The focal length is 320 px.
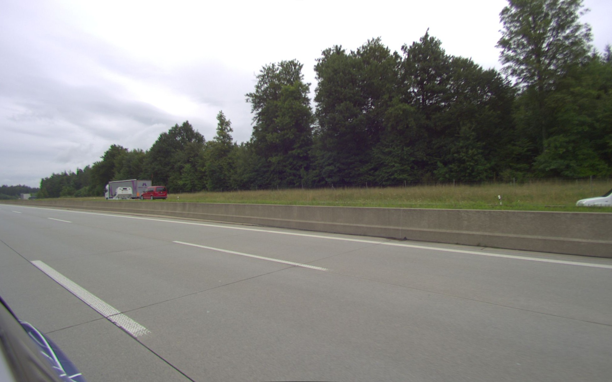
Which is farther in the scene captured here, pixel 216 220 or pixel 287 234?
pixel 216 220

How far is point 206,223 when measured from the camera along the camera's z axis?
16.5 meters

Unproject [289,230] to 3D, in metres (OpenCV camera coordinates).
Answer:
(-0.48, 1.59, 12.81)

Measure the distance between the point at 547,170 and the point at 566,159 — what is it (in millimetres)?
2205

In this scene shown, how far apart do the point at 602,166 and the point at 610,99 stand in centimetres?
1014

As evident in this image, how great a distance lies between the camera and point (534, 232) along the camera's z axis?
8020mm

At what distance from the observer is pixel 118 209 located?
29096mm

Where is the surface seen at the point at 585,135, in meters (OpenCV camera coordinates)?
(32.37, -6.09, 36.25)

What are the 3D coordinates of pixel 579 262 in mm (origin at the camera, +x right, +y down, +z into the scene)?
(5602, 1419, 6405)

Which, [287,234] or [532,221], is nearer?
[532,221]

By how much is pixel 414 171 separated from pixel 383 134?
10385mm

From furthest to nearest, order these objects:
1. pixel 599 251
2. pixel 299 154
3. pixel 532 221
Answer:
1. pixel 299 154
2. pixel 532 221
3. pixel 599 251

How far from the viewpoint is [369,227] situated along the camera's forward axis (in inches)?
435

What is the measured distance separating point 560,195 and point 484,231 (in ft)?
75.4

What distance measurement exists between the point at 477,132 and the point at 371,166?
15.5m

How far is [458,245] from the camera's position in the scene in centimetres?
873

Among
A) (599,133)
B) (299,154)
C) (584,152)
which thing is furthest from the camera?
(299,154)

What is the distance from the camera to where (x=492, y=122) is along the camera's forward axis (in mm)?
40766

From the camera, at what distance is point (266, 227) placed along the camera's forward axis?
14647mm

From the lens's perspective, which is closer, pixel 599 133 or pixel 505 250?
pixel 505 250

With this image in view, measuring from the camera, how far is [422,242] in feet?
30.3

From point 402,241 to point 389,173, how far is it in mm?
40696

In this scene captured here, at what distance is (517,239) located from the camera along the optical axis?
8.18 metres
